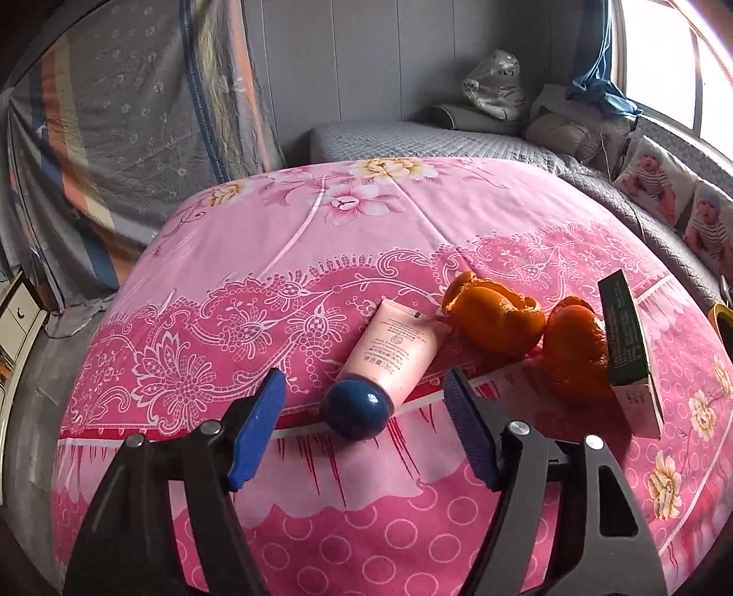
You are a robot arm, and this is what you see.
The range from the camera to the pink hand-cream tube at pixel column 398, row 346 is 15.1 centimetres.
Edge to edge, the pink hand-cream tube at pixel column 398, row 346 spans 3.7 centimetres.
